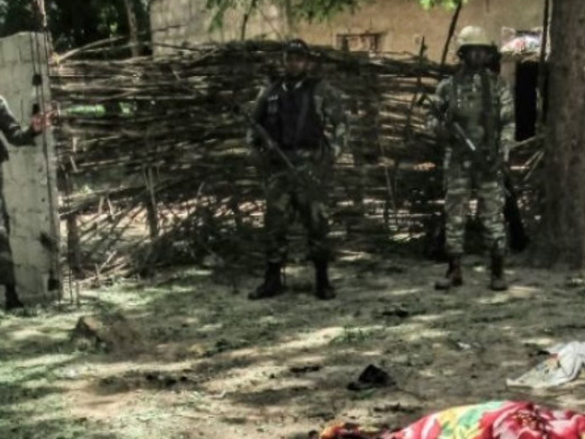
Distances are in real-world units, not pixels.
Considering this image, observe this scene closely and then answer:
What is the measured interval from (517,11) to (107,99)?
39.0 ft

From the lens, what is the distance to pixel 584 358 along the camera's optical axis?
4612 mm

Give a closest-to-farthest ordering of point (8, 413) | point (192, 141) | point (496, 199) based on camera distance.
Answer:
1. point (8, 413)
2. point (496, 199)
3. point (192, 141)

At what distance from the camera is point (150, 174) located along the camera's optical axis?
25.7 feet

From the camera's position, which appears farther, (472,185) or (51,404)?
(472,185)

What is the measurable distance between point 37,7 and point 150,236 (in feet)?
6.81

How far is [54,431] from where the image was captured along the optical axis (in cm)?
430

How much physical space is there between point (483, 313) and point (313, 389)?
1.80 metres

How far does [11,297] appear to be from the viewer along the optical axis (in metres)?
7.09

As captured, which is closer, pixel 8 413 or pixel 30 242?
pixel 8 413

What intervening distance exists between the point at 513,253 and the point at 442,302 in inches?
75.9

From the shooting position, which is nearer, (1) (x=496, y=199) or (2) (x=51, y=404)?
(2) (x=51, y=404)

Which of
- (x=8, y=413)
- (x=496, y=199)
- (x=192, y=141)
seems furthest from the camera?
(x=192, y=141)

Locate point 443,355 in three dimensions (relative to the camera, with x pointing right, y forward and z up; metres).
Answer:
(0.85, 5.20, -0.76)

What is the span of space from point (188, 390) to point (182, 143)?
3.45m

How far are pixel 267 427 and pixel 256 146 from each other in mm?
3134

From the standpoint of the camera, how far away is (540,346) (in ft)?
17.1

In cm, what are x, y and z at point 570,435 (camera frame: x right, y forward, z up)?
(89, 294, -69)

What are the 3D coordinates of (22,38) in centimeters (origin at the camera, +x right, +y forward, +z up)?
(-208, 723, 139)

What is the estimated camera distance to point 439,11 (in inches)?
663

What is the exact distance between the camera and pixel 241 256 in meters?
8.13

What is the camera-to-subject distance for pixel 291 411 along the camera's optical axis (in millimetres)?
4423

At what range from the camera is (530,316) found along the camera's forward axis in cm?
594
